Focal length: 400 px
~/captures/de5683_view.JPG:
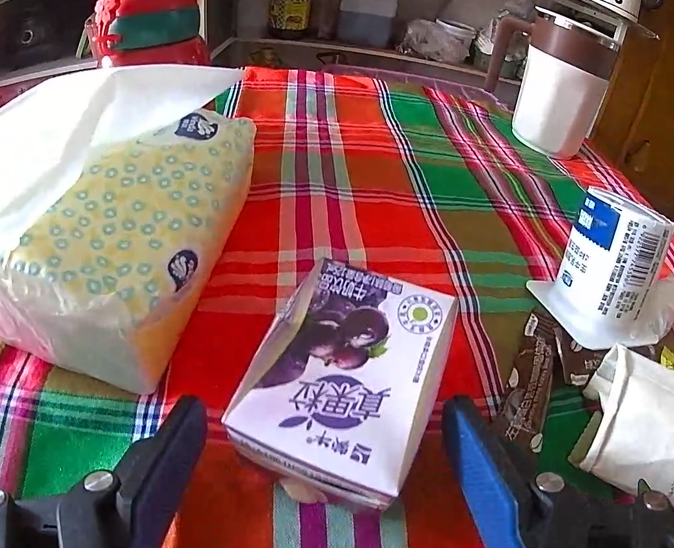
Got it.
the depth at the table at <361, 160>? It's 26.7cm away.
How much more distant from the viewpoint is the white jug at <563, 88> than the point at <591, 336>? I'd say 13.5cm.
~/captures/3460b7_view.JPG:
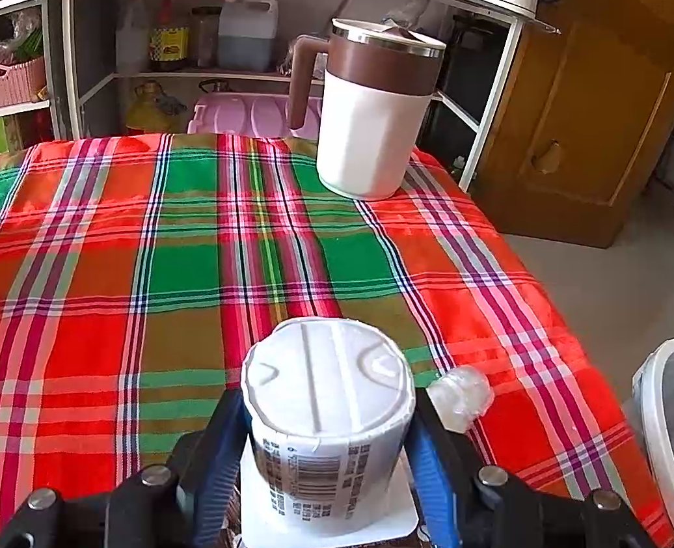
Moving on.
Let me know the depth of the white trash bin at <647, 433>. Approximately 19.3cm.
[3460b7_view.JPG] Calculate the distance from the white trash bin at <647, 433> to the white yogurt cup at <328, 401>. Best guess: 24.6cm.
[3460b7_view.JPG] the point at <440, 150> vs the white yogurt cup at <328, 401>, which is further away It would be the point at <440, 150>.
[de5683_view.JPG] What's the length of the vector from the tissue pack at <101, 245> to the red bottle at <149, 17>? Around 15.1cm.
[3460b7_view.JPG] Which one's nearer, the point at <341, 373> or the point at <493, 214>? It looks like the point at <341, 373> is nearer.
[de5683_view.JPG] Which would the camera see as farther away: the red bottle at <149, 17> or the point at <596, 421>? The farther one is the red bottle at <149, 17>.
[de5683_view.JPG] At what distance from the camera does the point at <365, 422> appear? The point at <365, 422> sits about 9.9cm away.
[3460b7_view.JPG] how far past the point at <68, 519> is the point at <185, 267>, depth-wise The gap is 17.0cm.
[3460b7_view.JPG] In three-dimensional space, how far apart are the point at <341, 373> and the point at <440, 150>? About 123.8cm apart.
